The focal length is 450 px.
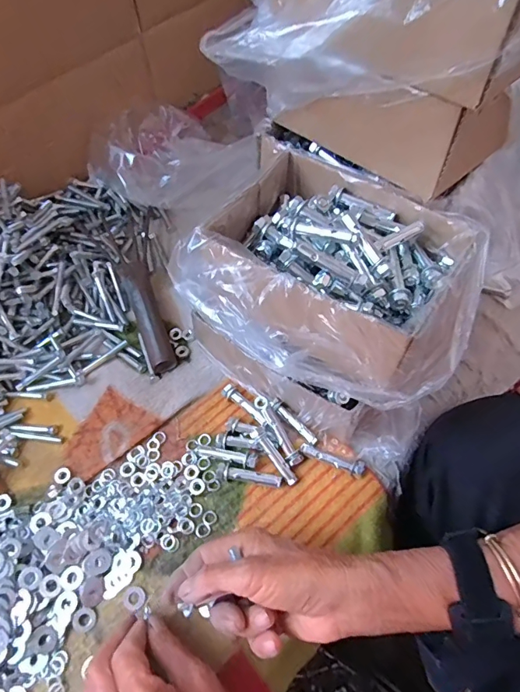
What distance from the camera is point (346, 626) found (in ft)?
0.927

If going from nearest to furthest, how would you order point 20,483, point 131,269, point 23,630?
1. point 23,630
2. point 20,483
3. point 131,269

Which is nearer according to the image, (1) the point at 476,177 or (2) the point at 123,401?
(1) the point at 476,177

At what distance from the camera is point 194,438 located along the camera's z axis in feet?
1.367

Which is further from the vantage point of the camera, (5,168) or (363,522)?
(5,168)

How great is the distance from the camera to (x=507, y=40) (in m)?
0.231

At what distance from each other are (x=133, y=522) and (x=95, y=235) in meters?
0.331

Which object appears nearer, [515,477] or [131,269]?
[515,477]

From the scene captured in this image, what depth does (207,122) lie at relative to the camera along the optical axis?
0.637m

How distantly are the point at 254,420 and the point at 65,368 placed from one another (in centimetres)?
19.8

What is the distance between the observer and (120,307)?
48.8 centimetres

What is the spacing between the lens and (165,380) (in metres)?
0.444

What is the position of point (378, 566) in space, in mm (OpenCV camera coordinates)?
(76, 142, 286)

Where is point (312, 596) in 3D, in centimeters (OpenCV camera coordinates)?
(3.3, 15.8, 28.1)

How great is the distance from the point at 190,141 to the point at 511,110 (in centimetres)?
39.6

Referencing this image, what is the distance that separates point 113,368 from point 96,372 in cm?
1.7

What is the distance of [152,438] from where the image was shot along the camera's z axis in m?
0.416

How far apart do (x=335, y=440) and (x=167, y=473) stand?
15.4 cm

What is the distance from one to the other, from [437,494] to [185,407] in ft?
0.769

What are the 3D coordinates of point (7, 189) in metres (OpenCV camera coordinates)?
(-0.283, -0.176, 0.499)

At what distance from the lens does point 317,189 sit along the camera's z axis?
0.384 meters

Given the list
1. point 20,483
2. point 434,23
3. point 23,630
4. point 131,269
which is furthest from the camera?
point 131,269

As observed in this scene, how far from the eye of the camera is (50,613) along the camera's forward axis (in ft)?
1.122
